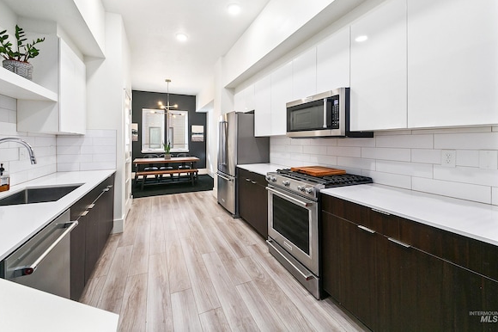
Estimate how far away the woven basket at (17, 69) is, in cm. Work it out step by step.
Edge pixels: (2, 61), (32, 75)
Real size: about 24.3 cm
Size in pixels = sqrt((32 - 2)^2 + (75 - 61)^2) = 33 px
Focal length: about 220 px
Distance = focal length * real size / size in pixels = 220 * 24.3 / 33 = 162.0 cm
